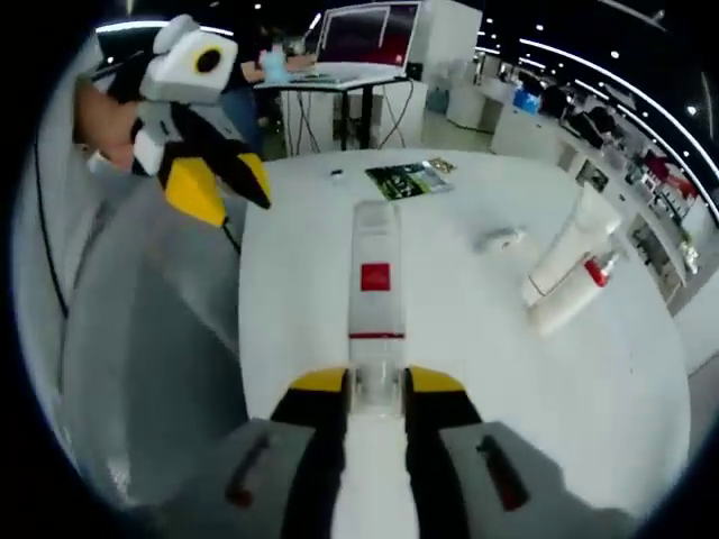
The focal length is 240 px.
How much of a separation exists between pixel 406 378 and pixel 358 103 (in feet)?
7.908

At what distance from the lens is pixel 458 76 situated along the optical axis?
2.708m

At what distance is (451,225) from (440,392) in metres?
0.335

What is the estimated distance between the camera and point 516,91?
194.2cm

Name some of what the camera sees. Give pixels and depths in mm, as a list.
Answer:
- white table [449,337]: 255 mm
- red label [375,282]: 117 mm

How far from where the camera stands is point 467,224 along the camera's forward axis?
38.8 cm

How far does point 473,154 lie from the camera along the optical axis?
609 mm

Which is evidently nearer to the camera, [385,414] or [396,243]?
[385,414]

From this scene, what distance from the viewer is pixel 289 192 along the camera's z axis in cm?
39.6

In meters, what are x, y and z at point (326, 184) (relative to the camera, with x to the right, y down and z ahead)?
(-0.093, -0.149, 0.419)

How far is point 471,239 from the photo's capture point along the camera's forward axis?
1.190ft

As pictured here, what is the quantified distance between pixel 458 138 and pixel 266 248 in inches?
127.41

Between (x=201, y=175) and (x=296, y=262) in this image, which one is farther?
(x=296, y=262)

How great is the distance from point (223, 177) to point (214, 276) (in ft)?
0.547

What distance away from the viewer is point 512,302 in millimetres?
293

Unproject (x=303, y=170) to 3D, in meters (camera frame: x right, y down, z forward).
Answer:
(-0.151, -0.196, 0.451)

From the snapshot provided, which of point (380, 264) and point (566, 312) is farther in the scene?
point (566, 312)

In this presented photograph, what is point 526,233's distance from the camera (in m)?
0.395
